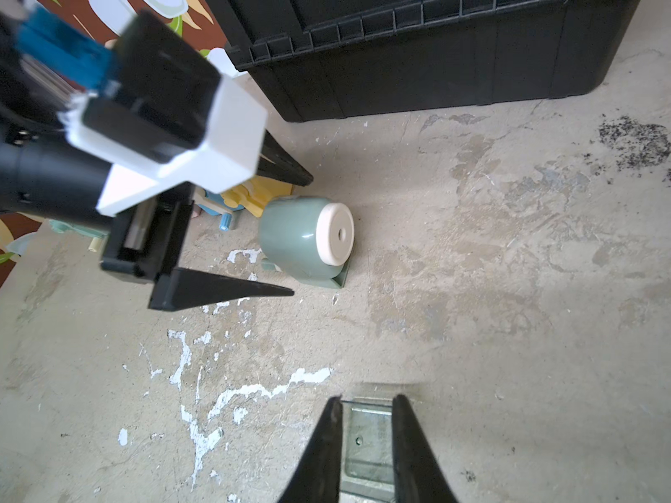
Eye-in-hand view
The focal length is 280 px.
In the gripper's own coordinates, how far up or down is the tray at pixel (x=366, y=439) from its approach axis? 12.9 cm down
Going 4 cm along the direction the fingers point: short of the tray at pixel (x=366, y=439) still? yes
